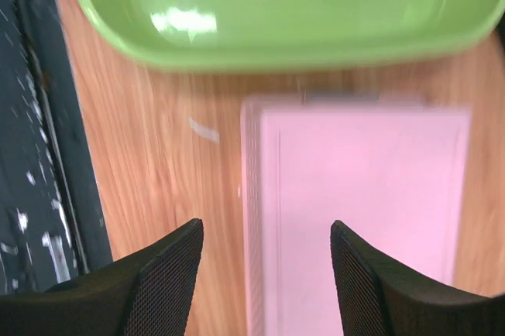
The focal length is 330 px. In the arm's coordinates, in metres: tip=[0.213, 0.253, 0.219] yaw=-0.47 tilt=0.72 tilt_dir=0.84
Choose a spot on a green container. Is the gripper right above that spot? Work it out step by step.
Green container: pixel (182, 35)
Going straight down, the gripper lands at: (229, 168)
Error right in the picture ≈ -0.042 m
Error up in the picture ≈ 0.128 m
Picture right, in the arm's axes = (cos(yaw), sin(yaw)) = (cos(-0.47), sin(-0.47)) = (0.892, -0.453)
Picture up, in the arm's axes = (-sin(yaw), cos(yaw)) = (0.453, 0.892)
Move = error right · picture right + error up · picture up = -0.042 · (0.892, -0.453) + 0.128 · (0.453, 0.892) = (0.021, 0.133) m
Goal = tip + move = (0.213, 0.253) + (0.021, 0.133) = (0.234, 0.386) m
Length of the move = √(0.021² + 0.133²) = 0.135 m
Lined up (within 0.02 m)? 0.135 ≥ 0.02, so no
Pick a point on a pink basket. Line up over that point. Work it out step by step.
Pink basket: pixel (353, 162)
Going straight down, the gripper lands at: (229, 168)
Error right in the picture ≈ 0.097 m
Error up in the picture ≈ 0.014 m
Picture right, in the arm's axes = (cos(yaw), sin(yaw)) = (cos(-0.47), sin(-0.47)) = (0.892, -0.453)
Picture up, in the arm's axes = (-sin(yaw), cos(yaw)) = (0.453, 0.892)
Move = error right · picture right + error up · picture up = 0.097 · (0.892, -0.453) + 0.014 · (0.453, 0.892) = (0.093, -0.031) m
Goal = tip + move = (0.213, 0.253) + (0.093, -0.031) = (0.306, 0.222) m
Length of the move = √(0.093² + (-0.031)²) = 0.098 m
Lined up to begin with (within 0.02 m)? 0.098 ≥ 0.02, so no
